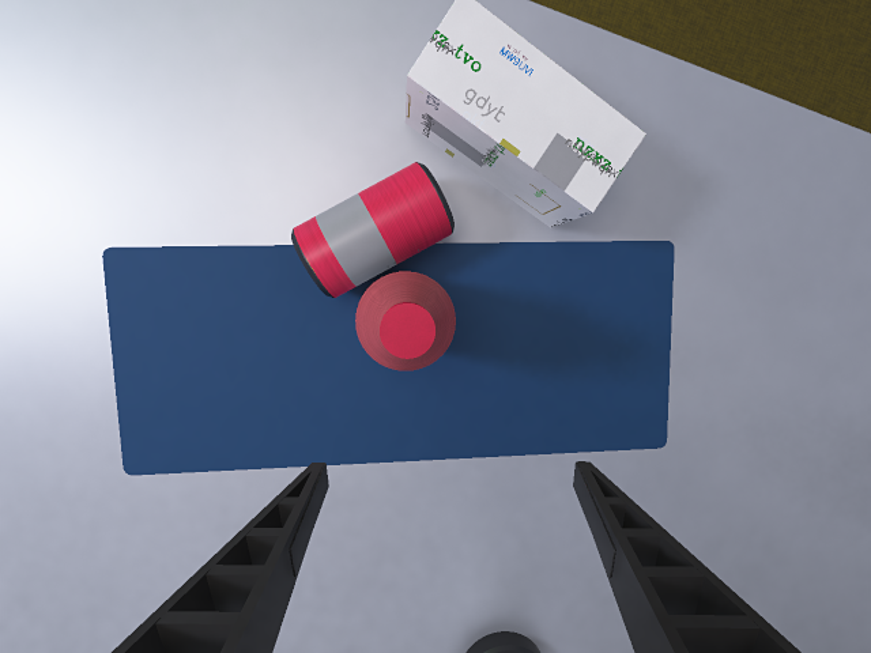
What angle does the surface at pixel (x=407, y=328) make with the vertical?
~90°

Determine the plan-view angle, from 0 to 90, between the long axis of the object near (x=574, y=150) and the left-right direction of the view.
~34°

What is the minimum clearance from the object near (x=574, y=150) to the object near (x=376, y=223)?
~30 millimetres

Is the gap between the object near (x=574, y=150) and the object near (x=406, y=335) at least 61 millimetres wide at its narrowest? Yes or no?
yes

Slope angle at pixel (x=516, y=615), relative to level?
~0°

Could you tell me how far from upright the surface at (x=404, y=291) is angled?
~29°

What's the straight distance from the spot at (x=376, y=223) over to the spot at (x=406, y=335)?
~135 millimetres

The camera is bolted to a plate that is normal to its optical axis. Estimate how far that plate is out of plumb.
~82°

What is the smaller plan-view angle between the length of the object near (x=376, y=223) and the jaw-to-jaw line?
~28°

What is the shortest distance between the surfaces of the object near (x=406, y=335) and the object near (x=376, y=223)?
~6 millimetres

